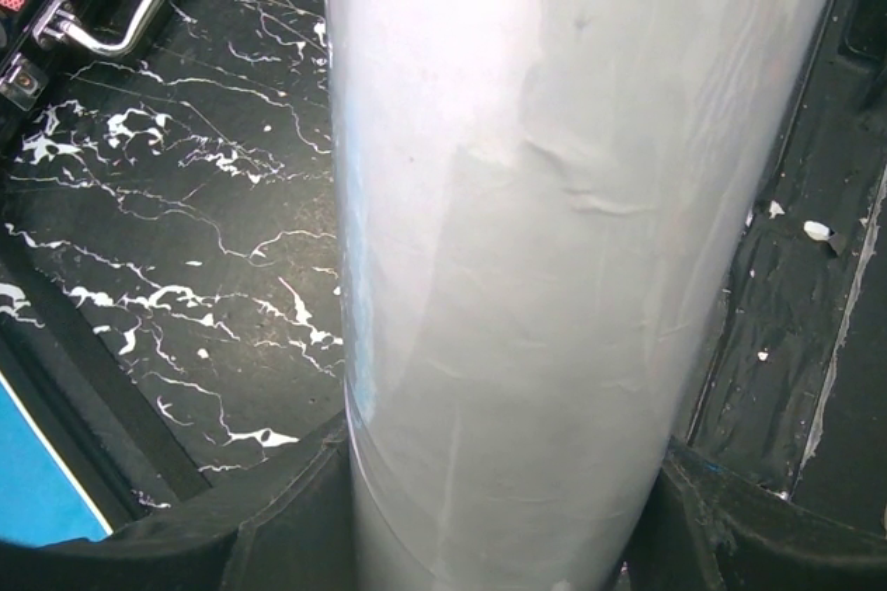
> In a left-right mirrored copy of the photo, which side of the small white scrap at (817, 230) is the tube at (556, 125) on, left or right?
Right
> When listing objects in order starting from the image's right edge, does the small white scrap at (817, 230) come after or before the gripper?
Before
